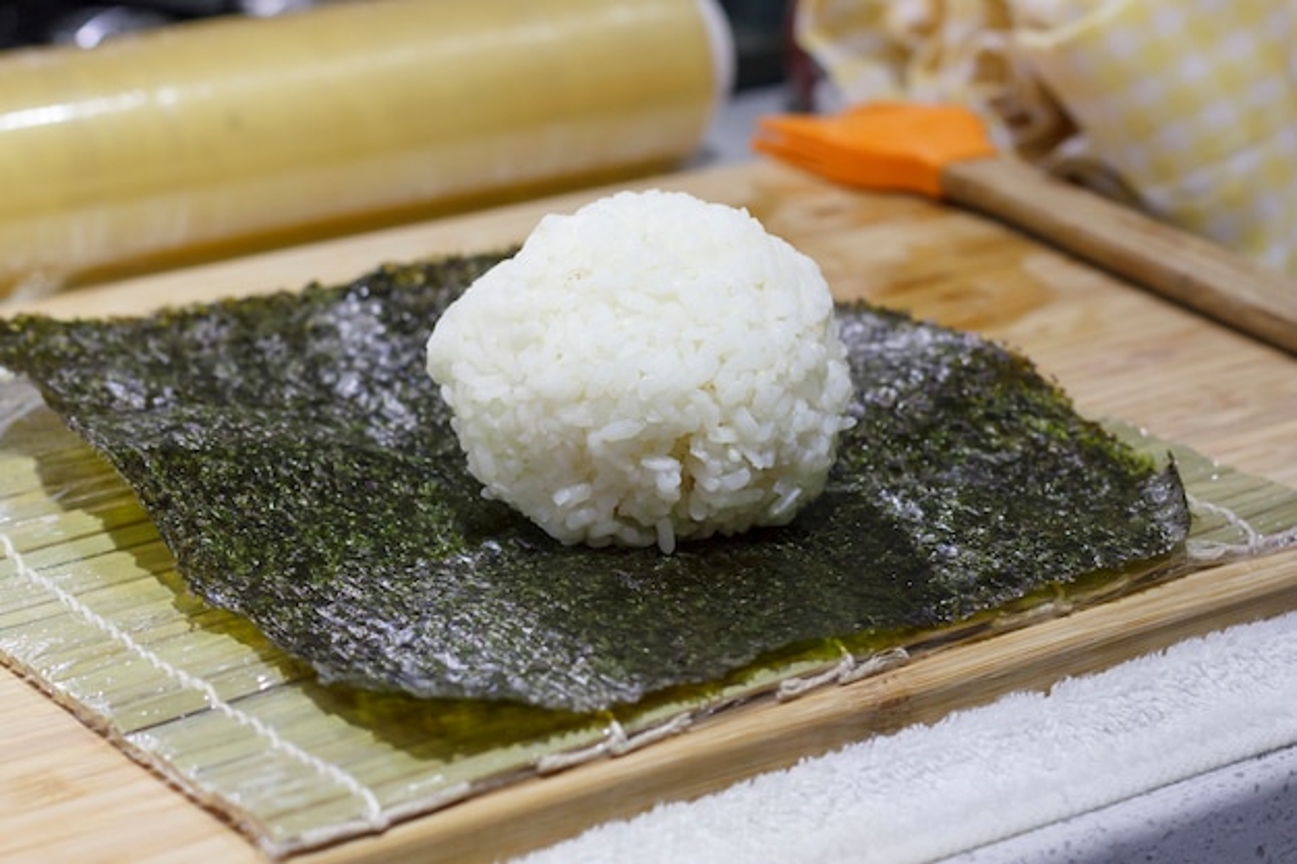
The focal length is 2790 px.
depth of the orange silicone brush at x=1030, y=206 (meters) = 0.787
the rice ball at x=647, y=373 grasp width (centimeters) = 8.9
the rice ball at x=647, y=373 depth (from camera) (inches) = 22.7
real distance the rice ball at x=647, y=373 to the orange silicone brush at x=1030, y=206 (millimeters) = 242
